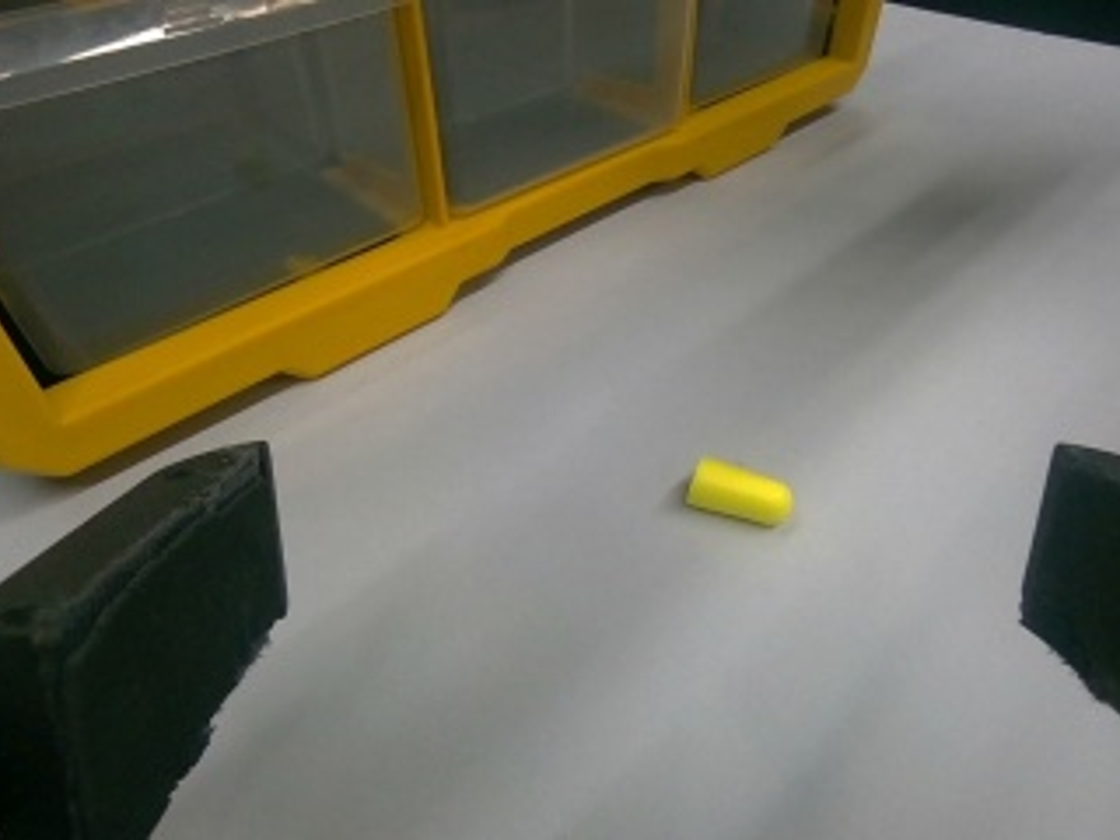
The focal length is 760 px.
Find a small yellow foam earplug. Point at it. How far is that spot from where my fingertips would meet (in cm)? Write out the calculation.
Where the fingertips would meet: at (649, 471), depth ≈ 11.4 cm
Small yellow foam earplug: at (729, 491), depth ≈ 18.6 cm
Ahead = object depth - fingertip depth = 18.6 - 11.4 = 7.2 cm
Right of the fingertips ≈ 2.6 cm
Down from the fingertips ≈ 1.0 cm
Total distance = sqrt(ahead^2 + right^2 + down^2) = sqrt(7.2^2 + 2.6^2 + 1.0^2) = 7.7 cm
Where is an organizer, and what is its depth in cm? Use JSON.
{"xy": [183, 190], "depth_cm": 18.4}
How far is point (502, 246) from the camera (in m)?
0.256
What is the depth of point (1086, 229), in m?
0.298
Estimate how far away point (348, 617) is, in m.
0.171
